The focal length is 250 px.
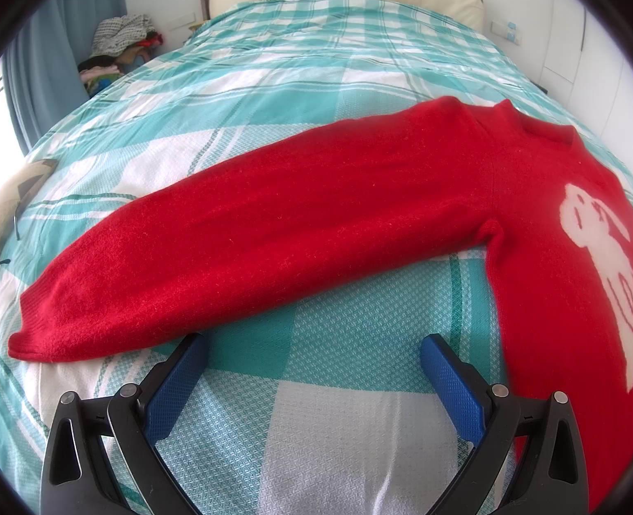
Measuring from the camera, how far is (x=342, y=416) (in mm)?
72

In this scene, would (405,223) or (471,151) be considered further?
(471,151)

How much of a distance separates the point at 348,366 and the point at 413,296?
0.133ft

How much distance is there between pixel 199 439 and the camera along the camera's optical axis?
67 mm

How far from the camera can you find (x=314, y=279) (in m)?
0.102

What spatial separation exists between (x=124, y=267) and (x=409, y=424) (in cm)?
14.7

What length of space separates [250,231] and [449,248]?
9.6cm

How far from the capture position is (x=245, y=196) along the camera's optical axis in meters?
0.124

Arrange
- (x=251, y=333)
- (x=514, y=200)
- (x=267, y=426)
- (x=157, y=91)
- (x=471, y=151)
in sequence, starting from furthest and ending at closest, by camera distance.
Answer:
(x=157, y=91) → (x=471, y=151) → (x=514, y=200) → (x=251, y=333) → (x=267, y=426)

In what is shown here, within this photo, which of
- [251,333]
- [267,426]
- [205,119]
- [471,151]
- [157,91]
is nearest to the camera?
[267,426]

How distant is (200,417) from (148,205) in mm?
119

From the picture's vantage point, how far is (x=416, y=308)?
0.318 feet

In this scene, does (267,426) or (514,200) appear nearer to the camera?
(267,426)

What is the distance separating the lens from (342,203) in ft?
0.396

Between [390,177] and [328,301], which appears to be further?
[390,177]

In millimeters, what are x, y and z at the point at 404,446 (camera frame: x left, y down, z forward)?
(-30, 63, 64)

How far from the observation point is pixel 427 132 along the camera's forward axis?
0.153 metres

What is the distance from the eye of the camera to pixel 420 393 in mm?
76

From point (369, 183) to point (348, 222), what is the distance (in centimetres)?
2.9

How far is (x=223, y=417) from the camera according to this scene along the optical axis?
7.2 centimetres

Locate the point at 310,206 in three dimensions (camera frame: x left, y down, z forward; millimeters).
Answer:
(3, -24, 120)

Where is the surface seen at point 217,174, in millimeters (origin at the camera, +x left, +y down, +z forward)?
(57, -48, 133)

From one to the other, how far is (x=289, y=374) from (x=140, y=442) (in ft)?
0.181
